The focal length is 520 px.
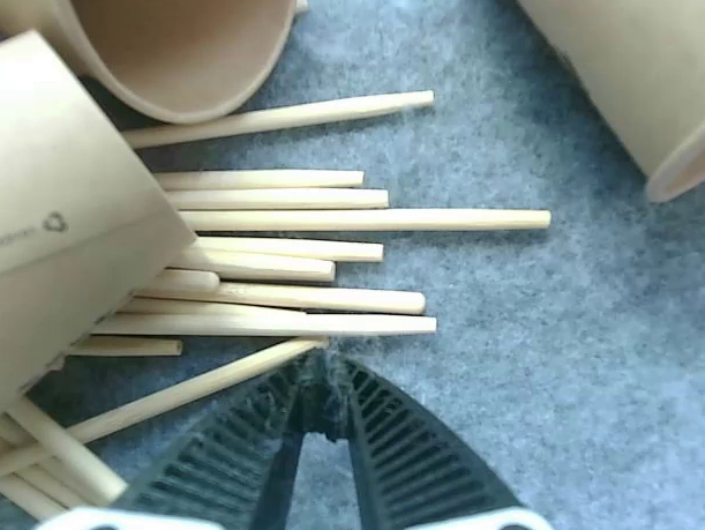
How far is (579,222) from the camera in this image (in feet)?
0.447

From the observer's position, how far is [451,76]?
0.147 m

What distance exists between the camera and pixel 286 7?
0.145m

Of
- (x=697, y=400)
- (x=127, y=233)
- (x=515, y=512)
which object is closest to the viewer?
(x=515, y=512)

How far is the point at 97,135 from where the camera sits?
9.3 cm

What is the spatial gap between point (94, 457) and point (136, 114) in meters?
0.097

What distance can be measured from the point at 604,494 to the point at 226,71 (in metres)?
0.145

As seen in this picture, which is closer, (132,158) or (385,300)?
(132,158)

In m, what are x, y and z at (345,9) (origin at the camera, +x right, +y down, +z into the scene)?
(-0.002, -0.075, 0.155)

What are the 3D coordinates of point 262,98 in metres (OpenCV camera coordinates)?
(-0.026, -0.049, 0.153)

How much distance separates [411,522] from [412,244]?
0.253 feet

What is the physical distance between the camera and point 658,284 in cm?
13.1

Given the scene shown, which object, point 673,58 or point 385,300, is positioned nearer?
point 673,58

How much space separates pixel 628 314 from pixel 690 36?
0.069 m

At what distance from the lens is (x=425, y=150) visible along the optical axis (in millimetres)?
145

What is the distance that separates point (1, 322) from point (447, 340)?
0.319 ft

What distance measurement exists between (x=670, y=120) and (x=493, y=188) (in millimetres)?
51

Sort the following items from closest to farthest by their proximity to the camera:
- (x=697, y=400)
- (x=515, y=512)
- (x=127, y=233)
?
(x=515, y=512) → (x=127, y=233) → (x=697, y=400)

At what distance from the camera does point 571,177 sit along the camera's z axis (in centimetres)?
13.8

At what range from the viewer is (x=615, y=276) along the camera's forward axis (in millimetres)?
133

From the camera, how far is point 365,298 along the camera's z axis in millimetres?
136

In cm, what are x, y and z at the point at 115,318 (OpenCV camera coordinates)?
(-6.2, 1.4, 13.8)

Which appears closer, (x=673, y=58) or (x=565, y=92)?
(x=673, y=58)
